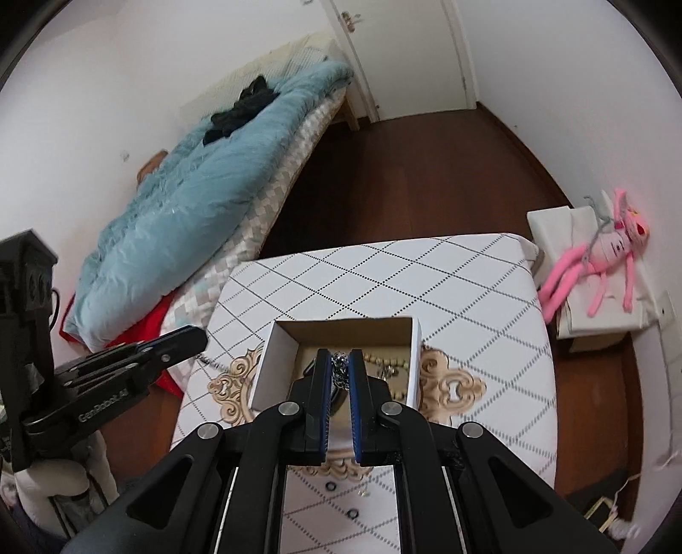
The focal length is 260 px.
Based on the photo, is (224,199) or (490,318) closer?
(490,318)

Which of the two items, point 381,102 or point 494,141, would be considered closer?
point 494,141

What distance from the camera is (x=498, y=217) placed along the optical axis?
3.044ft

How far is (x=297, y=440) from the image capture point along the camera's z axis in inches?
2.58

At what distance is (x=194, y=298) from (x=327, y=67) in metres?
1.554

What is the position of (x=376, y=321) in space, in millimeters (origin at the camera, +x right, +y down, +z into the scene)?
(40, 35, 280)

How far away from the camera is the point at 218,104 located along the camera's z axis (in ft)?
5.510

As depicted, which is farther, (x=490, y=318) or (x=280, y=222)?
(x=280, y=222)

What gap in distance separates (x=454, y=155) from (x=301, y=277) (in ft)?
4.325

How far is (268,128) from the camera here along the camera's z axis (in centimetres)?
77.2

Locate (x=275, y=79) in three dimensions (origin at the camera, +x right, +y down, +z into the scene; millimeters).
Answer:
(-459, -1519, 1411)

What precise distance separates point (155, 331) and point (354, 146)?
1.748 metres

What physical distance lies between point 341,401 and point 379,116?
7.320ft

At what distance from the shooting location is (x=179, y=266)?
48.3cm

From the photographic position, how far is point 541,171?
0.906 meters

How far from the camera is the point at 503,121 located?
3.957ft

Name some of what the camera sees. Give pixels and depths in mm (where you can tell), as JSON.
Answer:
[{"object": "open cardboard box", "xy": [272, 362], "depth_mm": 308}, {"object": "pink plush toy", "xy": [605, 255]}, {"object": "blue quilt", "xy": [191, 205], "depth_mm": 515}, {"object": "table", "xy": [468, 298], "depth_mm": 324}]

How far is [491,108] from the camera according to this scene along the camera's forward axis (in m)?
1.310
